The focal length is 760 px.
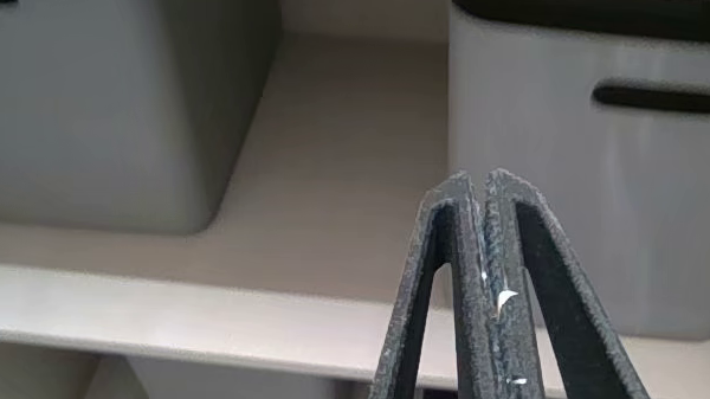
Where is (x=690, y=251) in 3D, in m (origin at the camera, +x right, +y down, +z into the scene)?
(0.226, 0.035, 0.499)

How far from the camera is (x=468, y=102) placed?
447 mm

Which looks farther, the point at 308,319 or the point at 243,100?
the point at 243,100

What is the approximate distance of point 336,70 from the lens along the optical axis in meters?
0.835

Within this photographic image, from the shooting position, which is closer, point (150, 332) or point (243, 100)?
point (150, 332)

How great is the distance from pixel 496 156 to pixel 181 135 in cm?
25.7

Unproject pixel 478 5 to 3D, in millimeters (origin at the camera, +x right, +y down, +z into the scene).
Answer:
(66, -102, 405)

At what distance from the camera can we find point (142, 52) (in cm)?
53.5

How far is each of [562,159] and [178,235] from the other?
36.7 cm

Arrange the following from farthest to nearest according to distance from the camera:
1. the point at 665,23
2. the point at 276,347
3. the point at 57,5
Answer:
the point at 276,347 → the point at 57,5 → the point at 665,23

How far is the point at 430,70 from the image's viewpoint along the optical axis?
2.731ft

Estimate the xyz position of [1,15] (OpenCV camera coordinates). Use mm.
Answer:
(-226, -118, 518)

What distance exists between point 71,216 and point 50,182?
44mm

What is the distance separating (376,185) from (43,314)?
30.2 centimetres

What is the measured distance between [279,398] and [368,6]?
1.442 ft

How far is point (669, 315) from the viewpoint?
558mm

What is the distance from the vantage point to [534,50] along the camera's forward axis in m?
0.401

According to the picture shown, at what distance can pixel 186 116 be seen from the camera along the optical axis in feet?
1.946

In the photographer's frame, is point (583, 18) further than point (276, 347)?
No

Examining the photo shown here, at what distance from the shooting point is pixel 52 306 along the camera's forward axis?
64.3 cm

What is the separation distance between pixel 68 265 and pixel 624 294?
454mm

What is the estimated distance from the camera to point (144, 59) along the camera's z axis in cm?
53.8

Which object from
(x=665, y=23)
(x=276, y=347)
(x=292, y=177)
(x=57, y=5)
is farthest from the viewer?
(x=292, y=177)
